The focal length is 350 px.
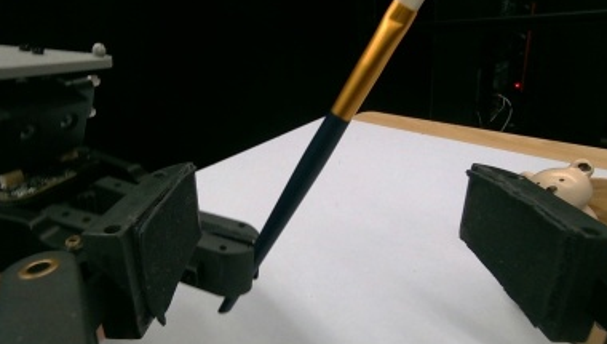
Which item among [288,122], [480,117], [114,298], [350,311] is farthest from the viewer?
[480,117]

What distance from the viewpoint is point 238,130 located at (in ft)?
4.166

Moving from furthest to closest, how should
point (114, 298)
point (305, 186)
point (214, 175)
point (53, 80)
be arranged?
point (214, 175), point (53, 80), point (305, 186), point (114, 298)

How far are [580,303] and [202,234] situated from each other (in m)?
0.113

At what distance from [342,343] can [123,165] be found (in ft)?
0.564

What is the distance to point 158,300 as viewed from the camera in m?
0.076

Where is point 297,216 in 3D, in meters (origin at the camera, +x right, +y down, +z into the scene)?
(-0.006, 0.047, 0.368)

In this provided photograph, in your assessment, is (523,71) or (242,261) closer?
(242,261)

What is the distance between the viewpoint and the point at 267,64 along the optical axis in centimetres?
128.0

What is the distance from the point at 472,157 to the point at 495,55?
158.7cm

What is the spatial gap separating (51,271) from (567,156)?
0.520 metres

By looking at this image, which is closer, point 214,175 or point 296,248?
point 296,248

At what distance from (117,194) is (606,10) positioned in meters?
1.119

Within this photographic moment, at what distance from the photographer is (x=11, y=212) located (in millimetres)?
135

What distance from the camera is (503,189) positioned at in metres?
0.085

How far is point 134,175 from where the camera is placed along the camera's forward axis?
0.177 m

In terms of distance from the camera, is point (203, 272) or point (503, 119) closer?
point (203, 272)

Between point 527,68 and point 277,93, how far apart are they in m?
1.284

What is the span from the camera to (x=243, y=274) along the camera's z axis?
138mm

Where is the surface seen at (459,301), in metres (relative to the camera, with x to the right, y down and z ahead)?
(0.107, 0.089, 0.240)

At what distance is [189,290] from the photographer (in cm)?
29.3

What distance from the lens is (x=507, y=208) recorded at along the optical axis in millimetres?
84

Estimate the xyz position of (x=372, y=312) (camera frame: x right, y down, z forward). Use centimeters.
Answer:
(4.9, 9.8, 24.3)
